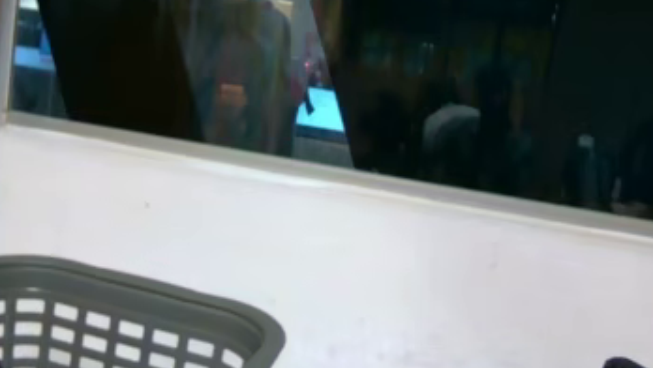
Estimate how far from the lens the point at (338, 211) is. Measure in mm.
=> Roughly 804 millimetres.
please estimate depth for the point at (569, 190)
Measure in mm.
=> Roughly 812 millimetres.
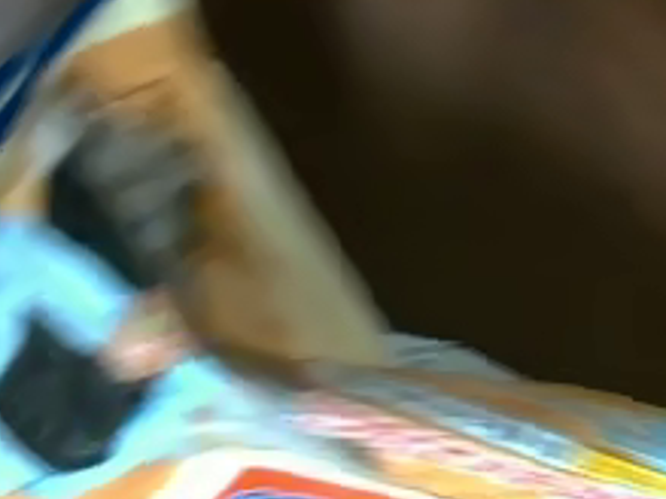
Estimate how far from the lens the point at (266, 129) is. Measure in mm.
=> Roughly 190 millimetres.
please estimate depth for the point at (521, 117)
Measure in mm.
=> Roughly 193 millimetres.
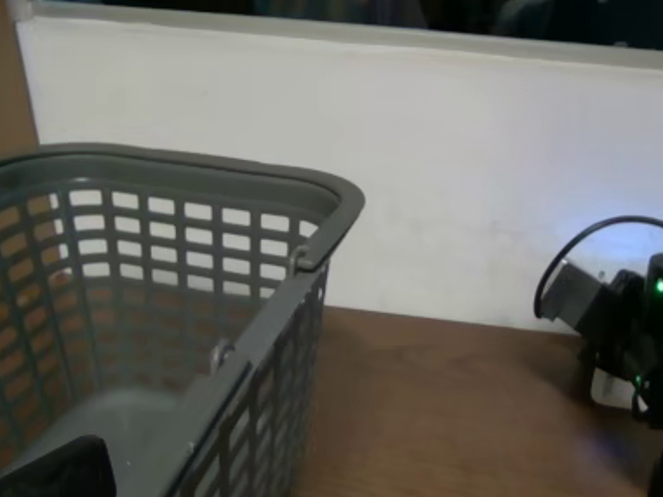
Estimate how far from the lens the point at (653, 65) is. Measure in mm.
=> Roughly 625 millimetres.
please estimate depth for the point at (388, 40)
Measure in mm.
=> Roughly 682 millimetres.
